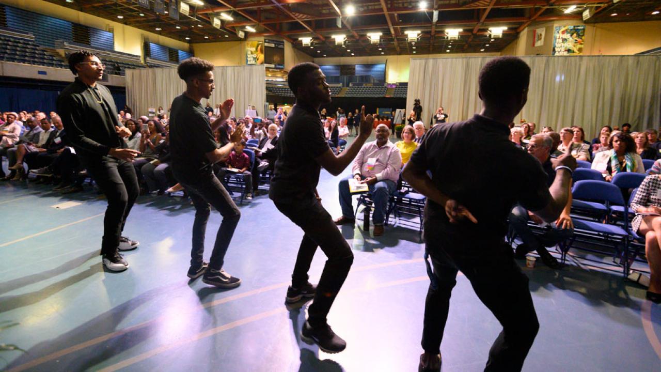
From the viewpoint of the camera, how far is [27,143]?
7266 mm

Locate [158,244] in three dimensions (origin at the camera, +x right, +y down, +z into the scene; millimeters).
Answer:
(-1953, 665, 3676)

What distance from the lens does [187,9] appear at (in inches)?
530

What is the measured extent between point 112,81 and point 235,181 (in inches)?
612

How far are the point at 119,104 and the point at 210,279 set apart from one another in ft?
67.3

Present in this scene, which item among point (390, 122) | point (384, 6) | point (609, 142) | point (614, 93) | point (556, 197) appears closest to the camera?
point (556, 197)

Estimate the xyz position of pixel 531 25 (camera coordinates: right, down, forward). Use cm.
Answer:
(969, -775, 1561)

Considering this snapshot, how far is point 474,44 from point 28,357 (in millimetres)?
23750

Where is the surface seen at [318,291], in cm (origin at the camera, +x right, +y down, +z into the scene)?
(-7, 64, 196)

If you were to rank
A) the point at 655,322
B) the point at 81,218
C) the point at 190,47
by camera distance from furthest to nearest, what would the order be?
the point at 190,47, the point at 81,218, the point at 655,322

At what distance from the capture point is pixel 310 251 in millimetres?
2438

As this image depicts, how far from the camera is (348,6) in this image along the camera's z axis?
13508mm

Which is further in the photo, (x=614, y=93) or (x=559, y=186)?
(x=614, y=93)

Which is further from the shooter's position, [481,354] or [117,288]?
[117,288]

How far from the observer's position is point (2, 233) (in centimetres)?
390

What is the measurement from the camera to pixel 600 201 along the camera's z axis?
4090 mm

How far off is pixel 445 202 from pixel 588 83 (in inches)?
516

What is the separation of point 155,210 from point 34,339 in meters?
3.13

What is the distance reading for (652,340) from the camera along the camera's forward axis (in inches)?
87.2

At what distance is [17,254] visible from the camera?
3.35 meters

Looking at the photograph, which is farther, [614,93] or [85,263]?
[614,93]

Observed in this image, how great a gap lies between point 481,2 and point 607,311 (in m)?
13.8

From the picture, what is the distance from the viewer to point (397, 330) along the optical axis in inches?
89.3
